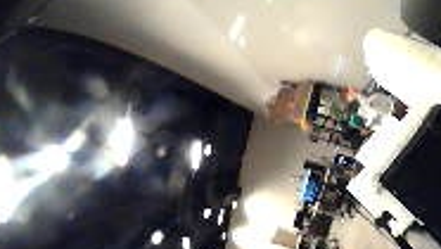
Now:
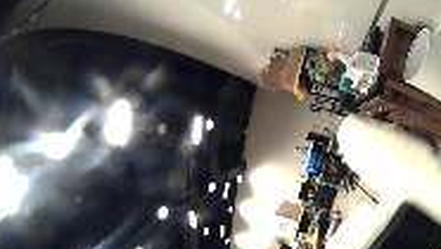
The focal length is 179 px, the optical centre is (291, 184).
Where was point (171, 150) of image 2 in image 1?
[170, 171]
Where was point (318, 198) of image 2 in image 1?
[314, 226]
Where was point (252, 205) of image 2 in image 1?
[246, 232]
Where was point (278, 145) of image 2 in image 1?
[275, 173]
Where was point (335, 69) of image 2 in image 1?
[349, 108]
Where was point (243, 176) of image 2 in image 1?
[238, 203]
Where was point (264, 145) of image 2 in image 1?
[260, 173]
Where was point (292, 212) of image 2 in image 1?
[288, 240]
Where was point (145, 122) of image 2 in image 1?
[146, 143]
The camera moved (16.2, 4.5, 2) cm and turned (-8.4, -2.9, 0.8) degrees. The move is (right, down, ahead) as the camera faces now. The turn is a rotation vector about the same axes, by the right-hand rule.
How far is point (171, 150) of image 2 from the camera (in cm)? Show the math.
In image 1: (170, 171)
Lens distortion: too large to triangulate
Estimated depth: about 333.4 cm
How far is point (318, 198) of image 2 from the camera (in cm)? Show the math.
In image 1: (314, 226)
Lens distortion: small
Without the rotation = (314, 226) rotated by (8.4, 2.9, -0.8) degrees = (323, 199)
Disparity in x = 323 - 318 = 5 px, too small to triangulate
Estimated depth: about 511.2 cm
